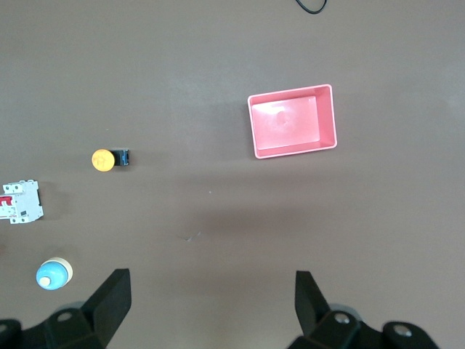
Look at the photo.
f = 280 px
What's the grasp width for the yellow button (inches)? approximately 1.5 in
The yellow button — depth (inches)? approximately 19.1 in
